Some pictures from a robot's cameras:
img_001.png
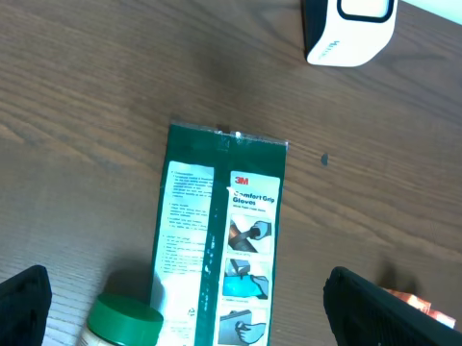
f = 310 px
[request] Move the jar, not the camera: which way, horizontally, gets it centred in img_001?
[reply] right
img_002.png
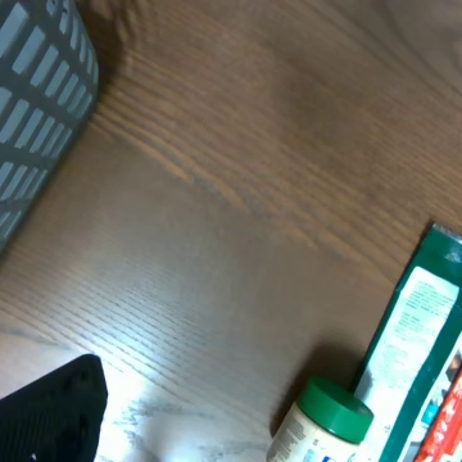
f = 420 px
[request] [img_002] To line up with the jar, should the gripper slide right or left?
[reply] right
